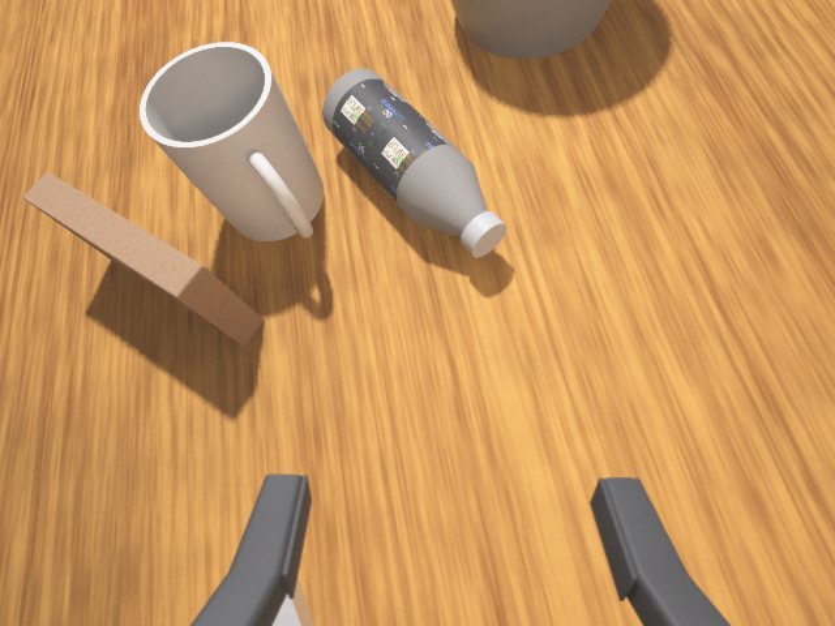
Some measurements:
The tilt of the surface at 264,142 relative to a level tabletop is 90°.
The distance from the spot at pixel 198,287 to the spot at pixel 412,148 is 16.6 cm.
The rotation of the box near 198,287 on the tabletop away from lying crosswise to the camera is 33°.
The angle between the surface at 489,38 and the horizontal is 76°.
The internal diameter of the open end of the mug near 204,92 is 7.9 cm.
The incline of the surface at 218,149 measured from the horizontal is 90°.
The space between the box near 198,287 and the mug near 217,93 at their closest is 4.7 cm.
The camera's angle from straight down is 24°.
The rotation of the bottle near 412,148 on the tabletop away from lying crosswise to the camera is 54°.
